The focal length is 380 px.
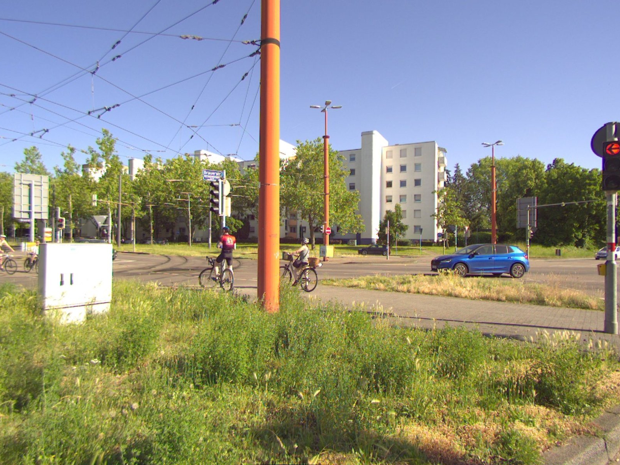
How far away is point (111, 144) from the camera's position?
1745 inches

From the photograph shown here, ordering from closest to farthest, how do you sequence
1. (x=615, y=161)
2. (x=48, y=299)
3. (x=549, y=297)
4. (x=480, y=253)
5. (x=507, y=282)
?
(x=48, y=299) → (x=615, y=161) → (x=549, y=297) → (x=507, y=282) → (x=480, y=253)

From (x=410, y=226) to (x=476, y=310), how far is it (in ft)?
215

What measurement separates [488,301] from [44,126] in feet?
51.2

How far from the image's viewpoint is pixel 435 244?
2418 inches

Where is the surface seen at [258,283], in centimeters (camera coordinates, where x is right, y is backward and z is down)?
(-103, -750, 96)

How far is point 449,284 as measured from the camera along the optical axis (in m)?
12.1

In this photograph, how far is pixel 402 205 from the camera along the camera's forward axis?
72.8 m

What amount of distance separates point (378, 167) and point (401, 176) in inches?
183

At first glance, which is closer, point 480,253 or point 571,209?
point 480,253

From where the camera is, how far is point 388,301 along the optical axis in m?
9.50

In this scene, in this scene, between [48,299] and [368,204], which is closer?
[48,299]

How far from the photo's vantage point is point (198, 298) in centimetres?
763

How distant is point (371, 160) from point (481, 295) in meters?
62.6

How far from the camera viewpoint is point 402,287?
12147 millimetres

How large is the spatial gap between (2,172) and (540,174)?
317 ft

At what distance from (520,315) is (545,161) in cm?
8672

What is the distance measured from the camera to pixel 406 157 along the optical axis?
2865 inches

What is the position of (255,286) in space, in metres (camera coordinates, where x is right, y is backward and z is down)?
(-1.10, -7.58, 1.04)

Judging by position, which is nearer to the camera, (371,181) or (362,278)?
(362,278)

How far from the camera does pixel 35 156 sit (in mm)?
54106

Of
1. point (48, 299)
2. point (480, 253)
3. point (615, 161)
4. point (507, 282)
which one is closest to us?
point (48, 299)

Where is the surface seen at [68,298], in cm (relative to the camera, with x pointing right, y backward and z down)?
(-430, -654, 112)
